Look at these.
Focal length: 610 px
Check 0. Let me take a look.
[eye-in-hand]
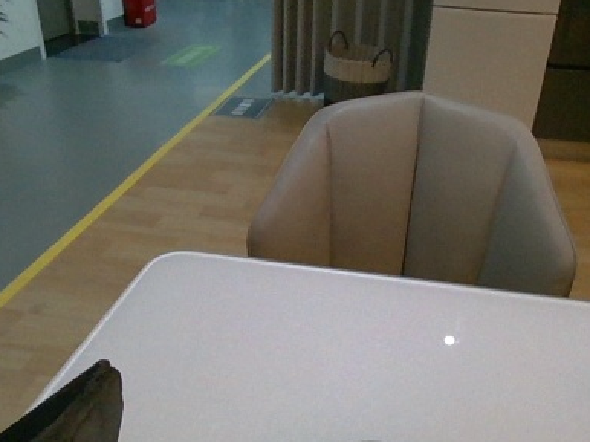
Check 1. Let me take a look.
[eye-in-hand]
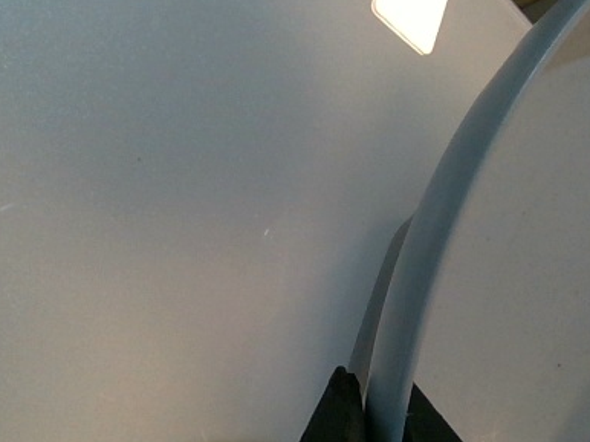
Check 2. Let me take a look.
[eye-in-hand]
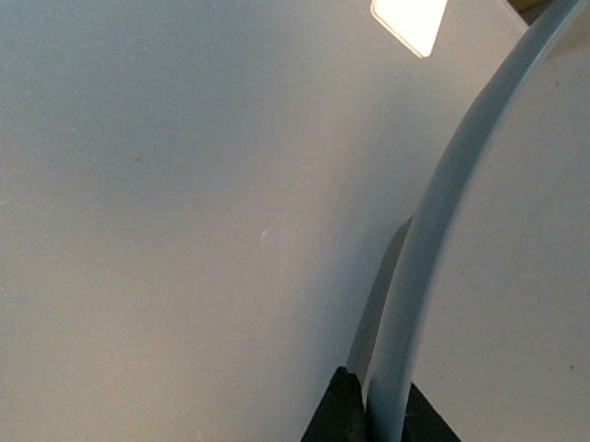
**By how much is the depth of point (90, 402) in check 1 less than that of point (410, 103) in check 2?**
16.7 cm

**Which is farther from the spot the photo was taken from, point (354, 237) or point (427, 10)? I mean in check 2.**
point (427, 10)

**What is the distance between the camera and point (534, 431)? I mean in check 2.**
approx. 13.1 cm

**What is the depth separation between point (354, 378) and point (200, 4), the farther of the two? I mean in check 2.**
approx. 30.3 cm

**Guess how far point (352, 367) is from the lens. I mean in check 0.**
approx. 64.9 cm

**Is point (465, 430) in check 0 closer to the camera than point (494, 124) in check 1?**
nope

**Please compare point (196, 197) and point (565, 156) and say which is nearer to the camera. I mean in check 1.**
point (565, 156)

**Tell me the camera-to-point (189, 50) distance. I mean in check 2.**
approx. 38.8 cm

